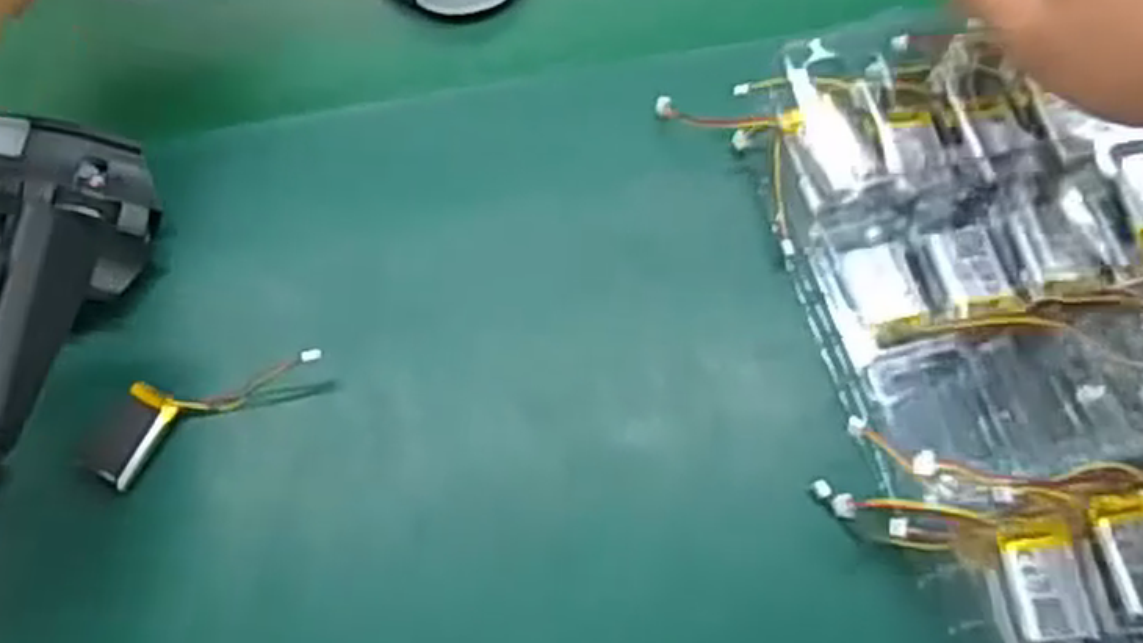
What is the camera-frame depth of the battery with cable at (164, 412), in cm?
37.3
